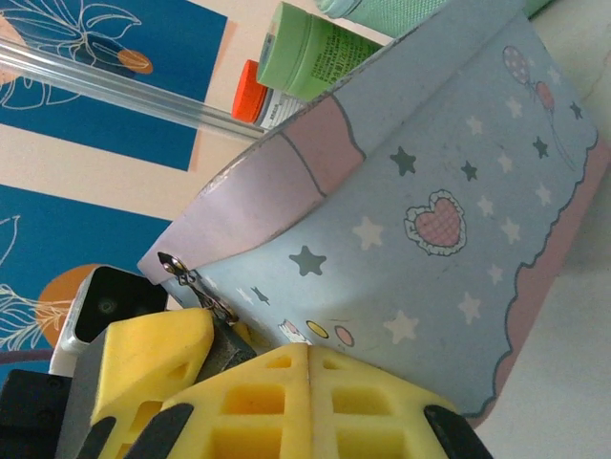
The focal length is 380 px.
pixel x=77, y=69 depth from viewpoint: 70 centimetres
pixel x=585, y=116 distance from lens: 12 centimetres
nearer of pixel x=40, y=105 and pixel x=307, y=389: pixel x=307, y=389
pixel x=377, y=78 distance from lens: 8 centimetres
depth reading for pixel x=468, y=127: 10 centimetres
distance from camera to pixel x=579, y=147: 12 centimetres
